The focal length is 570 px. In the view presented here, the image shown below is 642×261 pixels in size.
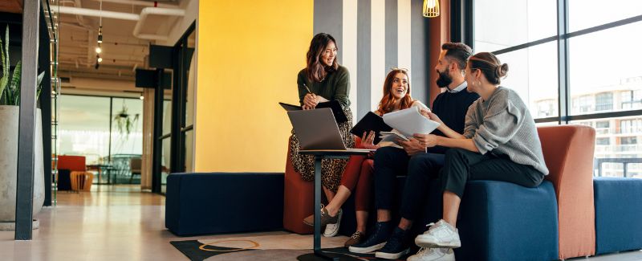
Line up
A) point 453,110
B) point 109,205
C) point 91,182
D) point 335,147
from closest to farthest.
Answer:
point 335,147 → point 453,110 → point 109,205 → point 91,182

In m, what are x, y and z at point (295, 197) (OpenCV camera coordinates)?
(-0.18, 0.47, 4.02)

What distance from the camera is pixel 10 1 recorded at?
4.92 m

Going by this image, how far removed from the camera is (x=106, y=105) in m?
15.8

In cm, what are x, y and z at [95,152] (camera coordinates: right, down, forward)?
(-628, 60, 1579)

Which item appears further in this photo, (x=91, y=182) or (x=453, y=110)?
(x=91, y=182)

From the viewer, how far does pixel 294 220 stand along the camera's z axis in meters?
4.01

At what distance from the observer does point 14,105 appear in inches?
171

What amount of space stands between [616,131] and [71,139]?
561 inches

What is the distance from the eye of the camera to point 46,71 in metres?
6.25

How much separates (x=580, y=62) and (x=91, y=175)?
8.91 m

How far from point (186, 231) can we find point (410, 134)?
181 cm

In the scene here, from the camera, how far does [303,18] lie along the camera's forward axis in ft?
21.4

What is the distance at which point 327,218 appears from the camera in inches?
147

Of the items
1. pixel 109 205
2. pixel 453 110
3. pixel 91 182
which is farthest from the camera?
pixel 91 182

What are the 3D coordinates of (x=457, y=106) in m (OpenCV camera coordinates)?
(0.78, -0.14, 3.23)

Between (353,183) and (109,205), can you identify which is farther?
(109,205)

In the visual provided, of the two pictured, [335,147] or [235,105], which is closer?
[335,147]

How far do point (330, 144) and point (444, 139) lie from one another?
57 centimetres

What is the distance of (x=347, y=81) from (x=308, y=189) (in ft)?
2.66

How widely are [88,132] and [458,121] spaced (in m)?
14.5

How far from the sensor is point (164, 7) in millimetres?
8195

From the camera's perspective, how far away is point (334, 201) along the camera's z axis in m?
3.53
